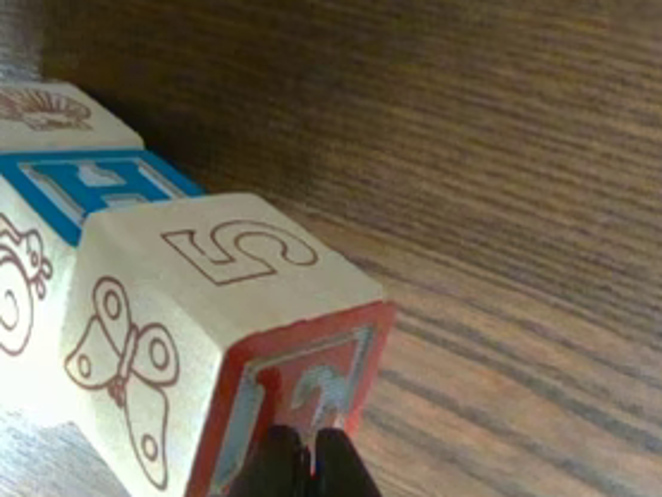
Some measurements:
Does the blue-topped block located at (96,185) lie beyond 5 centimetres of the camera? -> yes
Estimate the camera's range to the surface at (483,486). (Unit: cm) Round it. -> 15 centimetres
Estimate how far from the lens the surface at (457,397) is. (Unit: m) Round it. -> 0.14 metres
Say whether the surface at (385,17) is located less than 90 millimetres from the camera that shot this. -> no
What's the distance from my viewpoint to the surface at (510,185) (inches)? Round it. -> 5 inches
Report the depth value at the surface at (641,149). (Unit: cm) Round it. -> 12 centimetres
